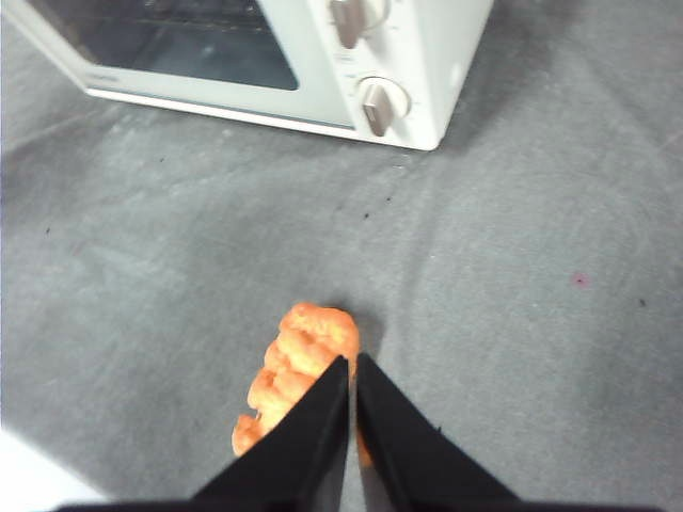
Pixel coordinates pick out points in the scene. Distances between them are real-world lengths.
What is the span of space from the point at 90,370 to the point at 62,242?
13.4 centimetres

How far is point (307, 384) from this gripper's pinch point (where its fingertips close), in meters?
0.172

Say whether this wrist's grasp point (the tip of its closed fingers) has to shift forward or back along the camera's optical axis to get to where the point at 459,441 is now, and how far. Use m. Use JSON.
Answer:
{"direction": "forward", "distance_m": 0.170}

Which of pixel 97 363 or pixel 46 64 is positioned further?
pixel 46 64

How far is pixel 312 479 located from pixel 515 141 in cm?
34.7

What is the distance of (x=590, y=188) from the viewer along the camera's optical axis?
339 mm

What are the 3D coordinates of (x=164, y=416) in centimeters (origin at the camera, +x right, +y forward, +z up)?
(-13.3, 34.7, -11.7)

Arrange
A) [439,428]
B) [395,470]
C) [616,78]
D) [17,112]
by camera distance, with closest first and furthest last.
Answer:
[395,470]
[439,428]
[616,78]
[17,112]

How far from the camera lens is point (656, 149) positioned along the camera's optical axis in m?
0.338

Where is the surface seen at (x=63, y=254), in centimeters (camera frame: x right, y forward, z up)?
(-25.8, 43.6, 0.0)

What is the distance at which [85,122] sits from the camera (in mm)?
506

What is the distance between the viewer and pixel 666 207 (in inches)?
12.57

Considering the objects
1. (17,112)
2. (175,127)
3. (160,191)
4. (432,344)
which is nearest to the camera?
(432,344)

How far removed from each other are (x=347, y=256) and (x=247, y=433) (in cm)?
14.3

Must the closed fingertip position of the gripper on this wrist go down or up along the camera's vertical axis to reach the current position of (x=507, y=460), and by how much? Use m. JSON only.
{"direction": "down", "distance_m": 0.091}

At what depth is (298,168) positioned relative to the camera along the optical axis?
1.349ft

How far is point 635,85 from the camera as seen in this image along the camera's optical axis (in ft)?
1.191

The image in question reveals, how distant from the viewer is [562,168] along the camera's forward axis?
350 millimetres

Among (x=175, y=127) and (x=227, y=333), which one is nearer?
(x=227, y=333)

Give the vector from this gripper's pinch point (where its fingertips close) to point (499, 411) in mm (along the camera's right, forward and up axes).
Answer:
(90, 171, -66)

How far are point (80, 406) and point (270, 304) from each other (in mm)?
164

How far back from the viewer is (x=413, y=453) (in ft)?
0.251

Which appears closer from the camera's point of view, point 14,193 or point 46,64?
point 14,193

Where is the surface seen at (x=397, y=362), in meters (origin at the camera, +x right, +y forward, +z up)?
(0.032, 0.323, -0.072)

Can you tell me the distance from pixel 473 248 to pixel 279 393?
0.166 m

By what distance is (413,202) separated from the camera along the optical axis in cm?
36.9

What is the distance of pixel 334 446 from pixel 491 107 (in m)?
0.354
